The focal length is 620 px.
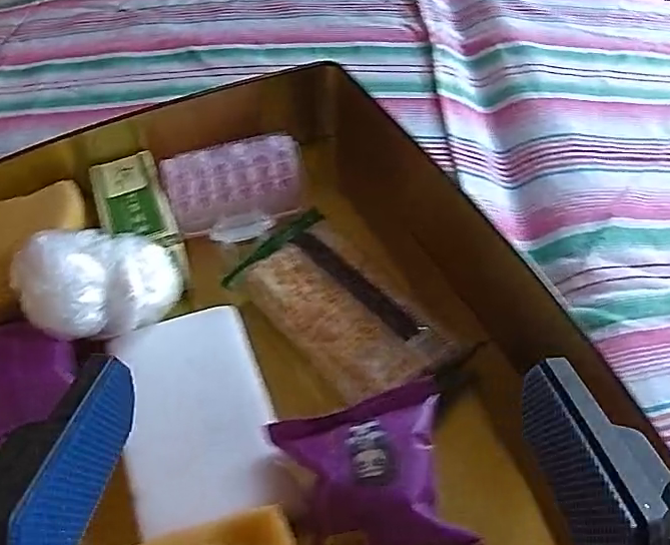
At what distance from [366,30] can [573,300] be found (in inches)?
10.23

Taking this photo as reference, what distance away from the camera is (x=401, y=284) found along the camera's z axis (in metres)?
0.28

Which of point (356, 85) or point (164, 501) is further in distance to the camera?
point (356, 85)

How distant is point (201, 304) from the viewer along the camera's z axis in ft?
0.89

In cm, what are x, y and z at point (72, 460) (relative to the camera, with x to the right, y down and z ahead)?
(-4.3, 3.2, 9.2)

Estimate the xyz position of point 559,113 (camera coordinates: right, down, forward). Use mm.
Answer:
(143, -98, 363)

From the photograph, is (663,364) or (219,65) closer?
(663,364)

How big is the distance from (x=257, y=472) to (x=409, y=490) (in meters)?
0.05

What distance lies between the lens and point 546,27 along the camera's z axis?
1.430ft

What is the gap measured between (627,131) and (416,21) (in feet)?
0.60

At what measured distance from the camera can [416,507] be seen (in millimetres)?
181

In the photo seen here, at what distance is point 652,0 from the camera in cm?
49.5

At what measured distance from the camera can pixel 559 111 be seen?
0.36 m

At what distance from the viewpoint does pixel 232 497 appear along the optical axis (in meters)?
0.20

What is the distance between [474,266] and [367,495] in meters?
0.11

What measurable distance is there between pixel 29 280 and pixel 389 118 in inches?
6.76

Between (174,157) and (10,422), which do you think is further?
(174,157)

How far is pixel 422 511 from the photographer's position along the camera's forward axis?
0.594ft

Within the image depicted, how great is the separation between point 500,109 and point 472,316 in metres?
0.17

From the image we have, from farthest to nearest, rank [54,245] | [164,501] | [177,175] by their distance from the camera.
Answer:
[177,175] → [54,245] → [164,501]

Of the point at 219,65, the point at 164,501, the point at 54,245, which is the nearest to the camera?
the point at 164,501

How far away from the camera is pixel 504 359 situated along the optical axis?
256 mm

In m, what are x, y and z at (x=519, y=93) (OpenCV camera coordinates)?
(0.122, -0.115, 0.379)
